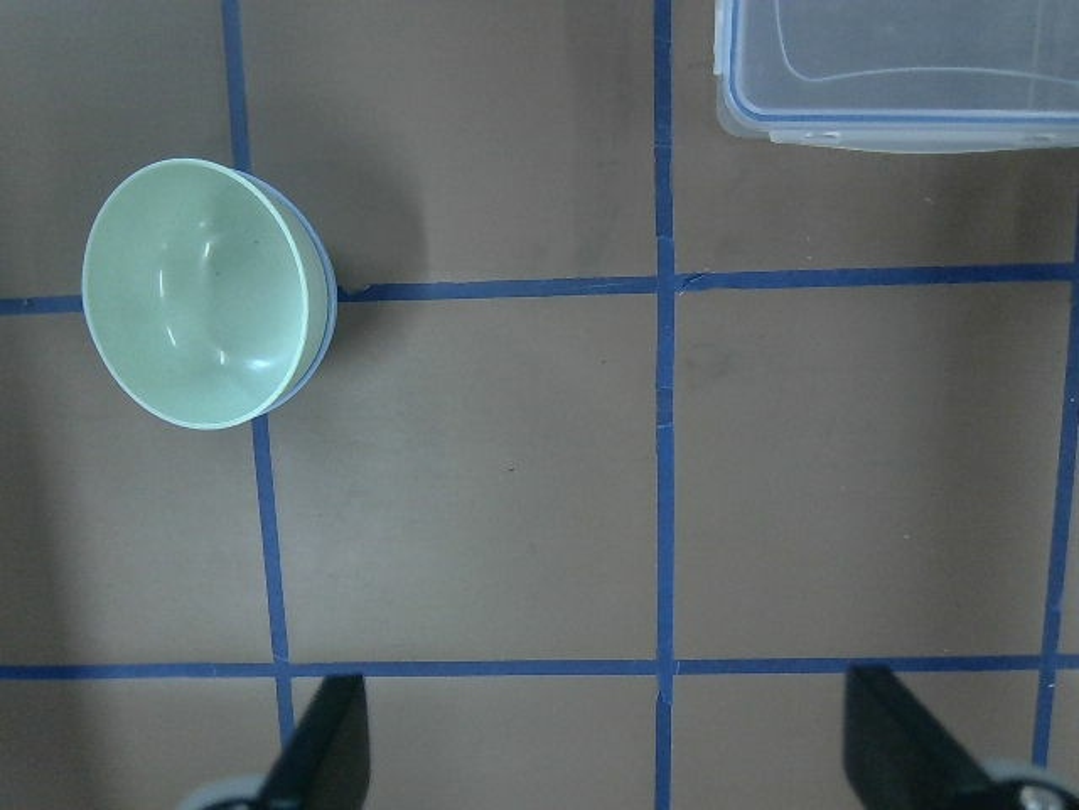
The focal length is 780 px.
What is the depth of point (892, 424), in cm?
46.5
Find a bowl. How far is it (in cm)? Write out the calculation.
Position in the image: (208, 274)
Endpoints: (117, 379), (292, 204)
Apparent size = sqrt((292 - 117)^2 + (379 - 204)^2) = 247 px
Actual size ≈ 13.4 cm
Distance = focal length * actual size / apparent size = 780 * 13.4 / 247 = 42.3 cm
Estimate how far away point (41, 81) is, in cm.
45.4
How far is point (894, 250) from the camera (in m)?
0.45
